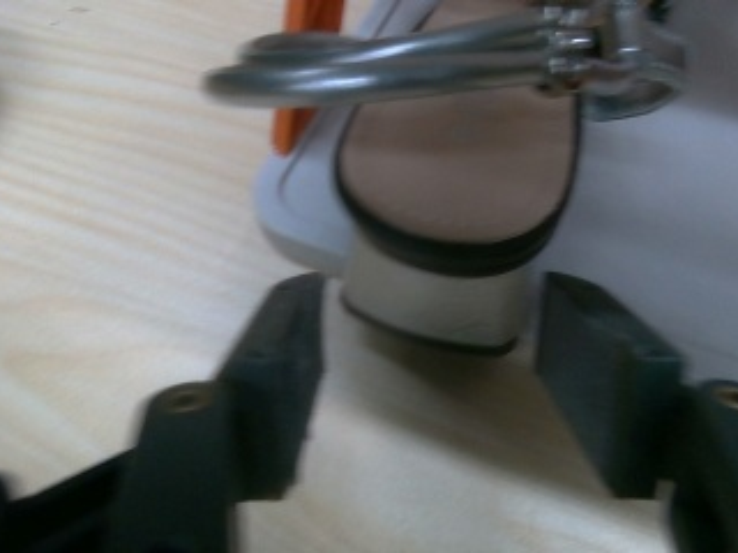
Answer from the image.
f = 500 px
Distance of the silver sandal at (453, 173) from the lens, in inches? 4.9 in
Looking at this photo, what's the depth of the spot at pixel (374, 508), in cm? 13.1 cm
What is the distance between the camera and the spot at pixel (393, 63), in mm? 113 mm
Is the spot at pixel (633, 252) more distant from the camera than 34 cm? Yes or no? No
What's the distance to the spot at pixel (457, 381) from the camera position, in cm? 14.5 cm
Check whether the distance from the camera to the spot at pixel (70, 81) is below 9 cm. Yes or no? No
